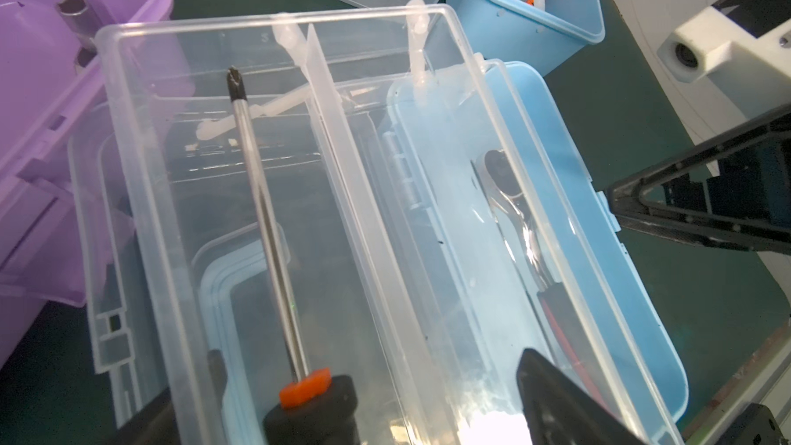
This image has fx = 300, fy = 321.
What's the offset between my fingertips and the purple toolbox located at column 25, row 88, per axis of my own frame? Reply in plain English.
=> Should be 22.7 centimetres left, 6.5 centimetres up and 14.1 centimetres forward.
